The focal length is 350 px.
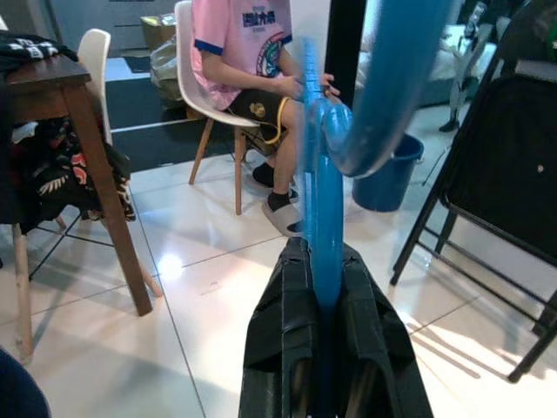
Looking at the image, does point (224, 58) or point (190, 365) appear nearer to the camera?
point (190, 365)

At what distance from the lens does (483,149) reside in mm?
852

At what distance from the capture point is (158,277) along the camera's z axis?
1.069 m

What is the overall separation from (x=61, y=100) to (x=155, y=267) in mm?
599

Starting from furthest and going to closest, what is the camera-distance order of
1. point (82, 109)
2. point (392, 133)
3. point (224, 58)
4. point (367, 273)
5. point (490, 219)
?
point (224, 58) → point (490, 219) → point (82, 109) → point (367, 273) → point (392, 133)

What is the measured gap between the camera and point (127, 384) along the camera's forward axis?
2.646 ft

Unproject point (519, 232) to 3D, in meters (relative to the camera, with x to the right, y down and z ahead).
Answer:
(0.560, 0.066, 0.818)

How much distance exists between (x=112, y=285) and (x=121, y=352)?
0.232 metres

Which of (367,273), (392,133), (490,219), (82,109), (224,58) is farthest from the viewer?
(224,58)

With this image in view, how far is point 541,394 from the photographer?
81.9 centimetres

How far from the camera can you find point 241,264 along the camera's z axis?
1124mm

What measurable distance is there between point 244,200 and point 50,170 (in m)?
0.740

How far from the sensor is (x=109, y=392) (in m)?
0.793

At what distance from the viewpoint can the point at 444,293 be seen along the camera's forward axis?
1043mm

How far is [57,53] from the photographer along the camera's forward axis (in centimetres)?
77.7

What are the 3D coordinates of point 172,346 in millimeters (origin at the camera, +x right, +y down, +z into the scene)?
(-267, 360, 889)

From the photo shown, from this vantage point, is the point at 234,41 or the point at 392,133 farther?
the point at 234,41

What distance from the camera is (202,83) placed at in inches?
47.76

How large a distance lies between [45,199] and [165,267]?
17.77 inches

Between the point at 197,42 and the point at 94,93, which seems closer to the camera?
the point at 94,93

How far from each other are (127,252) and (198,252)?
33.1 centimetres

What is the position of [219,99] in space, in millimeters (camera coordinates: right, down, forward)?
(-201, -356, 1210)

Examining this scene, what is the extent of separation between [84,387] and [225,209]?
0.717m
